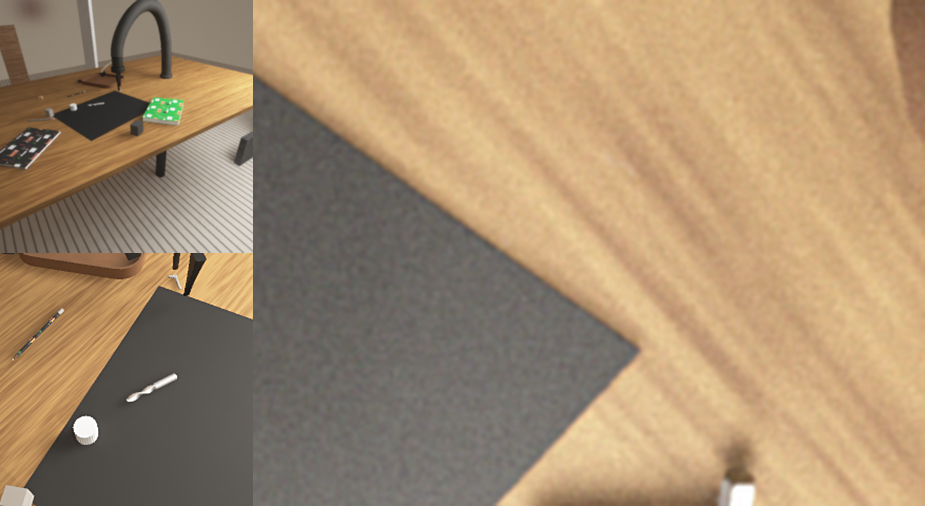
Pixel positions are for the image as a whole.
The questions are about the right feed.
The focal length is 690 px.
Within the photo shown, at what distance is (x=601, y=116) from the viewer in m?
0.100

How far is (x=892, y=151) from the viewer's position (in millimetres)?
106

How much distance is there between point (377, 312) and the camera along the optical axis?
107 mm

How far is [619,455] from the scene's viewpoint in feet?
0.402

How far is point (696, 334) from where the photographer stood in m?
0.115

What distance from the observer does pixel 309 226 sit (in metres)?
0.101

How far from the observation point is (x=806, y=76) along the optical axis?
0.330ft
